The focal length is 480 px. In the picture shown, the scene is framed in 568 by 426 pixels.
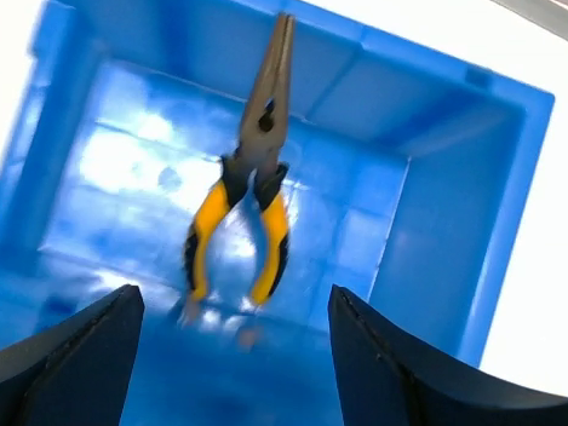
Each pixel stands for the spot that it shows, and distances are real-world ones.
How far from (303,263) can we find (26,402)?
237 millimetres

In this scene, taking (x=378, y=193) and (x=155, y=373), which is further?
(x=378, y=193)

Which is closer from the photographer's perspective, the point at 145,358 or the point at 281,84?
the point at 281,84

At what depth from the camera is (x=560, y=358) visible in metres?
0.333

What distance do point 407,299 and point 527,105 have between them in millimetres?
111

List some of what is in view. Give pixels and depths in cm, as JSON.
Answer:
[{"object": "blue bin", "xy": [448, 226], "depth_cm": 24.4}]

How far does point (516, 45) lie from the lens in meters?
0.342

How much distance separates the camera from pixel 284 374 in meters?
0.295

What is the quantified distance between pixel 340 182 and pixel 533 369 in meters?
0.188

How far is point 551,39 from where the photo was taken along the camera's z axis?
34.8cm

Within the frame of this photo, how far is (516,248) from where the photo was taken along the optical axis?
333 millimetres

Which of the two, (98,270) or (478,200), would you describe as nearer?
(478,200)

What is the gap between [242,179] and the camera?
0.232 meters

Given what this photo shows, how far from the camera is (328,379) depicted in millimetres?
299

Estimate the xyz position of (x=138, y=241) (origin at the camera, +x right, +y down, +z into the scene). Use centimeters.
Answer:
(-8.9, 1.8, 28.6)

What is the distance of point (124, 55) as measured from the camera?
282 mm

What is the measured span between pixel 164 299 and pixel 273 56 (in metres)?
0.161

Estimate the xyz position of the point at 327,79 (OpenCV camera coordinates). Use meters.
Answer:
(0.021, -0.065, 0.240)
